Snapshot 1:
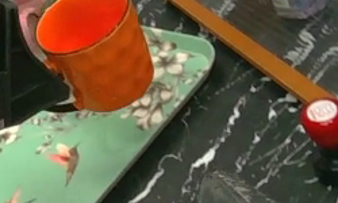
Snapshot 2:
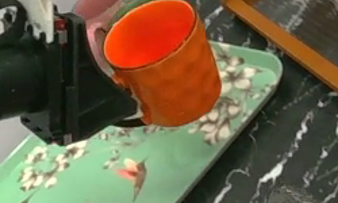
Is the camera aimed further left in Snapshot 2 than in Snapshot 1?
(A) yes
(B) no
(A)

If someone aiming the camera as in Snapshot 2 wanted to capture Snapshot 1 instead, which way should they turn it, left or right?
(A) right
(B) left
(A)

